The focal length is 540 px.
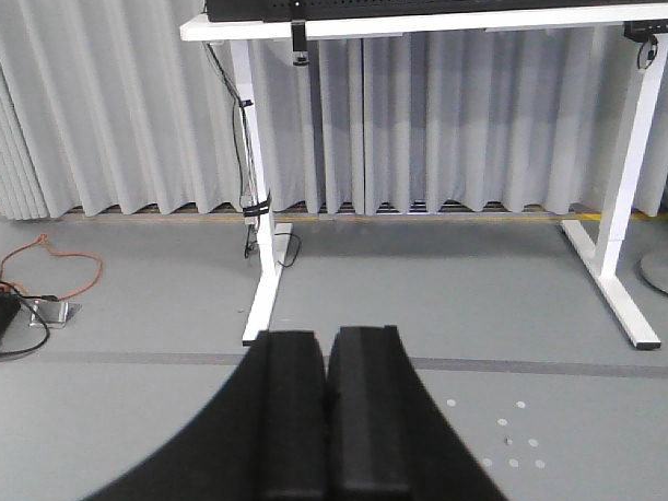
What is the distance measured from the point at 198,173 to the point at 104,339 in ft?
2.510

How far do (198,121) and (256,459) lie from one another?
2010mm

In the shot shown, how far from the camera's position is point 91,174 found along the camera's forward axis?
2.114 metres

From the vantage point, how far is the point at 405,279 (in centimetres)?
172.4

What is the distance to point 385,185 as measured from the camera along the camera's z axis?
205.2 cm

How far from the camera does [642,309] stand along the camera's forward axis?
155.3 cm

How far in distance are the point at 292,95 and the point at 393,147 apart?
0.407m

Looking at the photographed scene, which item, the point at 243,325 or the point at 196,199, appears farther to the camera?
the point at 196,199

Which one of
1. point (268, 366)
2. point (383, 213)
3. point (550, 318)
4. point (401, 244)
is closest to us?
point (268, 366)

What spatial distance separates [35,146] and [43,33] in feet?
1.364

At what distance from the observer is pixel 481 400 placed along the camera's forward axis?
128.1 centimetres

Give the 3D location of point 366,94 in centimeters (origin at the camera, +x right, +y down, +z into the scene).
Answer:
(11.3, -53.3, 181.8)

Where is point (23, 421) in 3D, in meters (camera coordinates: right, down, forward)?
(-0.732, 0.403, 1.282)

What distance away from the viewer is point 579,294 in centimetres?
162.3

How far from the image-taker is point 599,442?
3.839ft

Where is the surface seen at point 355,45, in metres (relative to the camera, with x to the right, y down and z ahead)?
(0.072, -0.666, 1.724)

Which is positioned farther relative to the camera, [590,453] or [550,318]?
[550,318]

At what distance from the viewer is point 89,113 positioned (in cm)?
202.2

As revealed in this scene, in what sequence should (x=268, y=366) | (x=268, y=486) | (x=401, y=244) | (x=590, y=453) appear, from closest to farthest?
1. (x=268, y=486)
2. (x=268, y=366)
3. (x=590, y=453)
4. (x=401, y=244)

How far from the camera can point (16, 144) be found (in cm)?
199.1

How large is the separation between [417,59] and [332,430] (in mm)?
1836

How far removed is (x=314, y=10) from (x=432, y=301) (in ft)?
2.943

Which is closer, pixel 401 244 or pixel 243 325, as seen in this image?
pixel 243 325
